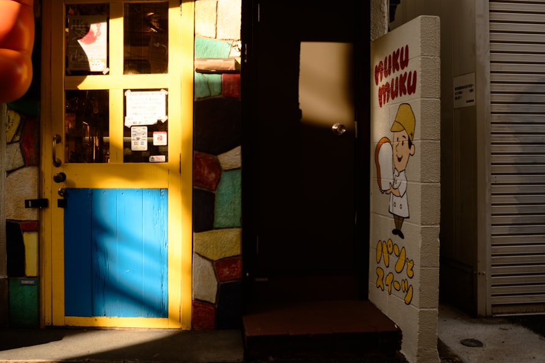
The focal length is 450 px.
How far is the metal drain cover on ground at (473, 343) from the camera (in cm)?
351.8
